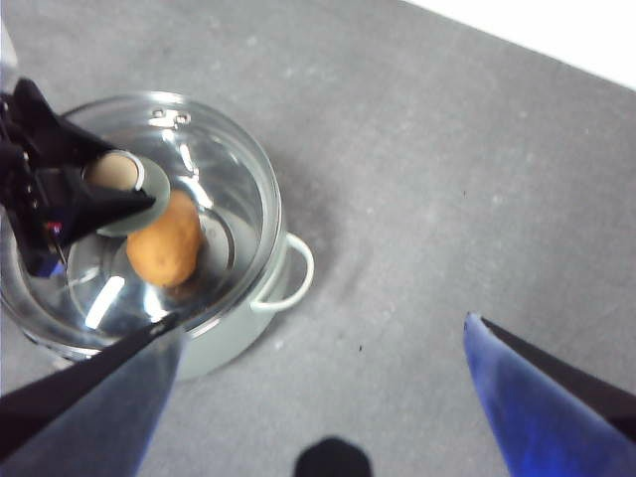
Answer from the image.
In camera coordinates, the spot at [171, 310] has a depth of 44 centimeters.
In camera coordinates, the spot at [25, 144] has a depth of 29 centimeters.
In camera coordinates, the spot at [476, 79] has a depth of 64 centimeters.
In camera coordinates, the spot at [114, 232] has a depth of 33 centimeters.
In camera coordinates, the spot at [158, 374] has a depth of 10 centimeters.
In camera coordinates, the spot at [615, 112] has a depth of 62 centimeters.
